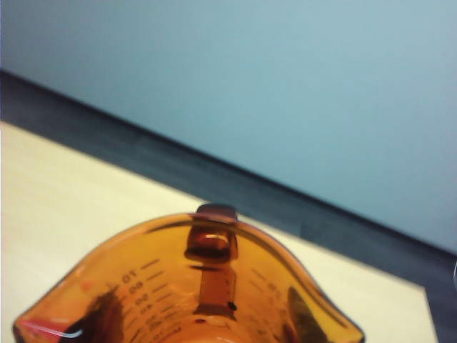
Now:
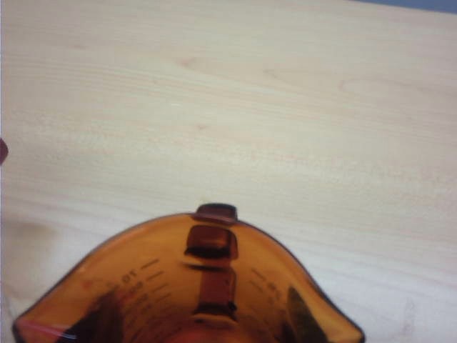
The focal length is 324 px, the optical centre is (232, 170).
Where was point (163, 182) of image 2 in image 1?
out of view
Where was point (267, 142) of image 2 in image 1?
out of view
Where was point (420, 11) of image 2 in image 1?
[362, 271]
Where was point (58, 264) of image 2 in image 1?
out of view
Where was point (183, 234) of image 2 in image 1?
moved
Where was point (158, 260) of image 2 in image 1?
moved
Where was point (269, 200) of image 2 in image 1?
out of view
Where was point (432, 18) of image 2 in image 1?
[369, 281]
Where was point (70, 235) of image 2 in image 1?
out of view
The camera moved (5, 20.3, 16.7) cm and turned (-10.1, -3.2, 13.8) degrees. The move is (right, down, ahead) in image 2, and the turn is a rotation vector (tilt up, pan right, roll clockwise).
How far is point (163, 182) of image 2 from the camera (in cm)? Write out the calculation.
In image 1: out of view, so can't triangulate
Depth by eye: about 18.0 cm
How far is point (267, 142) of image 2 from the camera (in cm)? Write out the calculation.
In image 1: out of view, so can't triangulate
Depth by eye: about 20.9 cm
